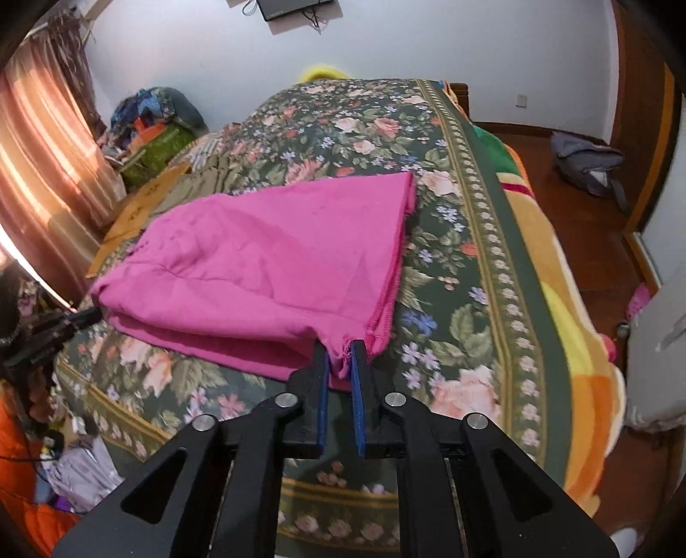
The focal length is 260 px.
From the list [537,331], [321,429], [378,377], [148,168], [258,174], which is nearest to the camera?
[321,429]

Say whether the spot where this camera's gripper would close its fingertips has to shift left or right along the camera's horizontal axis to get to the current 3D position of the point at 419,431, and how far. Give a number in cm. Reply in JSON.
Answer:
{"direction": "right", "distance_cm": 2.1}

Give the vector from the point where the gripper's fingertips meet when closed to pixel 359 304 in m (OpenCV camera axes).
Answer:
(0.014, -0.024, 0.029)

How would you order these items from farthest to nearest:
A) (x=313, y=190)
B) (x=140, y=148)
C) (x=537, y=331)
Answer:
1. (x=140, y=148)
2. (x=313, y=190)
3. (x=537, y=331)

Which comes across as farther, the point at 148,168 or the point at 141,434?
the point at 148,168

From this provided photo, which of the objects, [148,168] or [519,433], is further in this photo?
[148,168]

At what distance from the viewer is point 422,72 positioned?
3.685 feet

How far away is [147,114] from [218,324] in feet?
6.39

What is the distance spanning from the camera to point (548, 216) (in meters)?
0.86

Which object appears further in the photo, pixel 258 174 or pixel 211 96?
pixel 211 96

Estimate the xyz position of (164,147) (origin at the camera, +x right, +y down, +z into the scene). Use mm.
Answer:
(-1128, -907, 1308)

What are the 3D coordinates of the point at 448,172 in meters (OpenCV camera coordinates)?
(0.160, -0.159, 0.327)

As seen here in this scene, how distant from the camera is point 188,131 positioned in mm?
1483

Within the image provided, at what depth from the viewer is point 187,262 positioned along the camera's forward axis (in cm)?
20.3

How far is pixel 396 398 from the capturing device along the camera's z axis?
0.241ft

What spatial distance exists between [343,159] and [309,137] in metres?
0.10

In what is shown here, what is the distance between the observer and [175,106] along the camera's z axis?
1.24 meters

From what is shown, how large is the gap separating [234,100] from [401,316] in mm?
1857

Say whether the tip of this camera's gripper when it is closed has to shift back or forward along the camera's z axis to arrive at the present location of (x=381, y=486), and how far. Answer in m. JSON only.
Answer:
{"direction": "back", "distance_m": 0.020}

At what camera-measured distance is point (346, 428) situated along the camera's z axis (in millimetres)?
128

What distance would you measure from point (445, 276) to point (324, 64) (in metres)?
1.59

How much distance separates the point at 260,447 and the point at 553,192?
148.2 cm

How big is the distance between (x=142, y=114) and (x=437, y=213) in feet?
6.41

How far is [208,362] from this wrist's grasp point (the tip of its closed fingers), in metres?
0.09

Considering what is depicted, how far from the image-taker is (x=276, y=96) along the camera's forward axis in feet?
2.32

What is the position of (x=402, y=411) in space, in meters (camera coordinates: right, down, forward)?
(0.019, 0.036, 0.068)

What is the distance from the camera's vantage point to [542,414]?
0.13 meters
